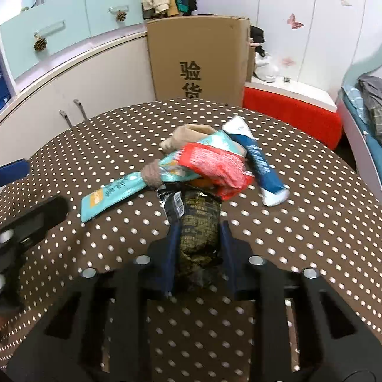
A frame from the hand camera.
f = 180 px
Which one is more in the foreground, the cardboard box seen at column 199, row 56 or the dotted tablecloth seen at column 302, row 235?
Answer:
Pretty sure it's the dotted tablecloth.
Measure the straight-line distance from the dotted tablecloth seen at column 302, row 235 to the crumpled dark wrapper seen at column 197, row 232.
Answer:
Roughly 83mm in a straight line.
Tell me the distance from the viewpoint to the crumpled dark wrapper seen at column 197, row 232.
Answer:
Looks like 109mm.
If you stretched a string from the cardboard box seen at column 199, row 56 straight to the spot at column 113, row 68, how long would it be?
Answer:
373mm or so.
